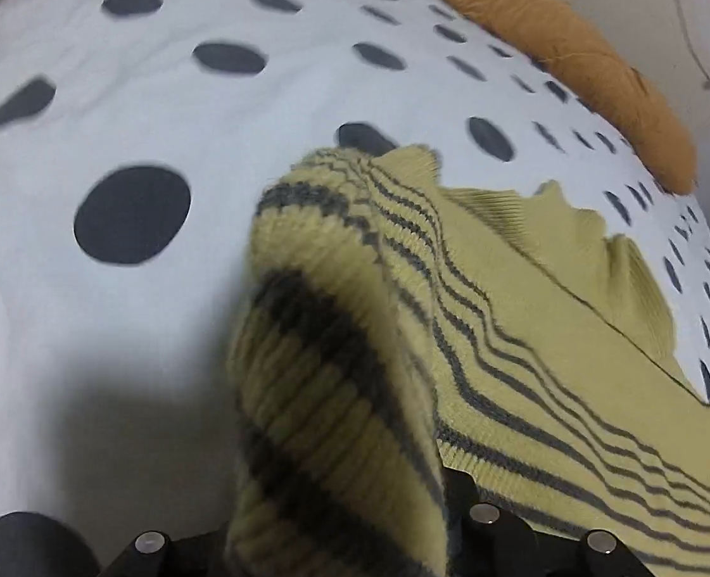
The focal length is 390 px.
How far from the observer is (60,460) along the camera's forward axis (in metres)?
0.088

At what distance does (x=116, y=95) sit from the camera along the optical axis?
0.557 feet

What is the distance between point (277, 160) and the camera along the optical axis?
18.8 cm

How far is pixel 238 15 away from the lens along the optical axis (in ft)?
0.851

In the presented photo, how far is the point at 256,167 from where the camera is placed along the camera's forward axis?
181 millimetres

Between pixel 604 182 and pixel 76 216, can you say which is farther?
pixel 604 182

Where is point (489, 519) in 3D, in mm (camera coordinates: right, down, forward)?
(29, 49, 69)

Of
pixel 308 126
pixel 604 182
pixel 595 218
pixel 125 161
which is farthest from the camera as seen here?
pixel 604 182

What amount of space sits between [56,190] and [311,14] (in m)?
0.296

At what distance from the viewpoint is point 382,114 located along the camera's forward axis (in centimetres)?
25.2

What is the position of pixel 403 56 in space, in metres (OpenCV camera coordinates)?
(0.043, -0.228, 0.331)

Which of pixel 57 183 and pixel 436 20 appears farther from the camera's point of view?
pixel 436 20

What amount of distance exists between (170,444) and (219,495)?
0.023 meters

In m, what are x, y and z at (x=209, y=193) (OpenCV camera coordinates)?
(-0.064, -0.043, 0.162)

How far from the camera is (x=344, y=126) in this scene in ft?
0.743

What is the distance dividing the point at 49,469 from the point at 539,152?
16.76 inches

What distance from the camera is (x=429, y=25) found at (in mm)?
450

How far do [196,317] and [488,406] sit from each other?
0.127 metres

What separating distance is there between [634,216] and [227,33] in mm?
490

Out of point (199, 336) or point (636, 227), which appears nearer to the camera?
point (199, 336)

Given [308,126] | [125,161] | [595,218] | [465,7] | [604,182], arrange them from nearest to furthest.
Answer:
[125,161]
[308,126]
[595,218]
[604,182]
[465,7]

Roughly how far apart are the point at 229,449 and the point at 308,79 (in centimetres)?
23.3

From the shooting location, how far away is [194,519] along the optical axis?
99mm
